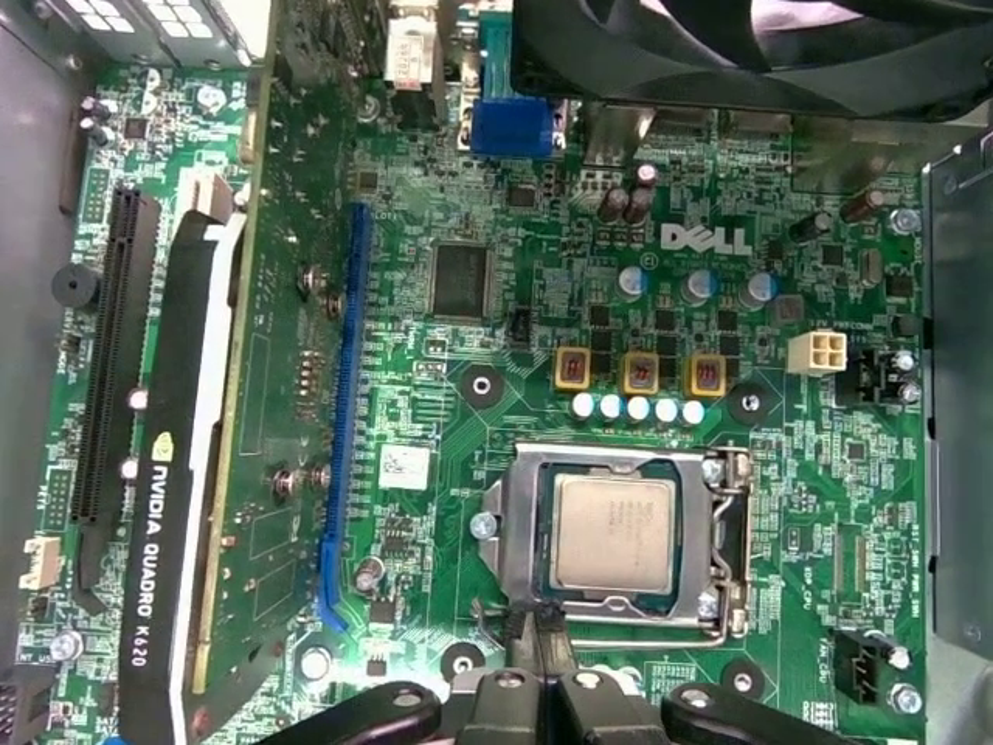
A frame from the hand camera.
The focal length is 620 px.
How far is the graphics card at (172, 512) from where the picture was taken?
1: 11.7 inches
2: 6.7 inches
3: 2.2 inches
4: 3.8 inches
4: 3.8 inches

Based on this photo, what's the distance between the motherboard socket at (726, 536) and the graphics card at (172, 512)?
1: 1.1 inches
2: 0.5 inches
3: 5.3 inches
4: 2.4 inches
3: 5.3 inches

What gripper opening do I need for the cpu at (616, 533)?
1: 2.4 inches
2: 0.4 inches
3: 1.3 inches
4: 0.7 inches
3: 1.3 inches

